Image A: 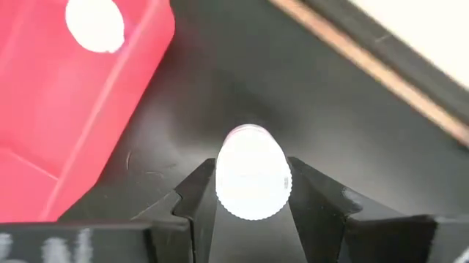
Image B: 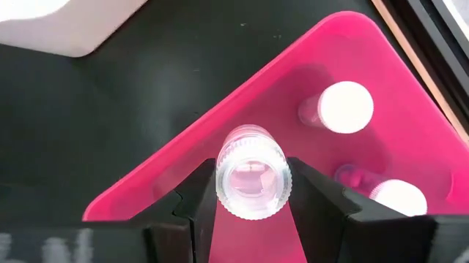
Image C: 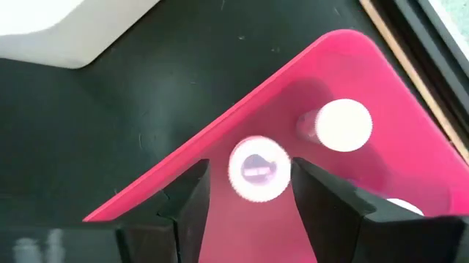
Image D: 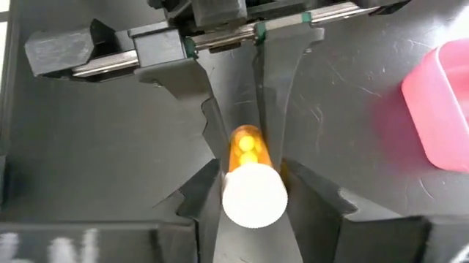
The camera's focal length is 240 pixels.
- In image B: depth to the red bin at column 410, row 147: 6.4 inches
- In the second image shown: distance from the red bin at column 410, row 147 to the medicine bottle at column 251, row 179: 5.2 inches
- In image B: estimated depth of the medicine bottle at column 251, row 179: 3.8 inches
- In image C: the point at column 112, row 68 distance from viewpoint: 7.0 inches
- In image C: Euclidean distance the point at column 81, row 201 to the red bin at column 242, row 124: 5.4 inches
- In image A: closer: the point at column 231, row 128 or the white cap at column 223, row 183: the white cap at column 223, row 183
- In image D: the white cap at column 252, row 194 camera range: 3.5 inches
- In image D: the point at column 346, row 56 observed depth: 11.4 inches
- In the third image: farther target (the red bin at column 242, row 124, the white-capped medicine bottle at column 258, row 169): the red bin
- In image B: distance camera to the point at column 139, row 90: 7.1 inches
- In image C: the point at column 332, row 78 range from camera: 6.2 inches
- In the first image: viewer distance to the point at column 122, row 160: 7.8 inches
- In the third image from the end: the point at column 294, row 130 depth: 6.9 inches
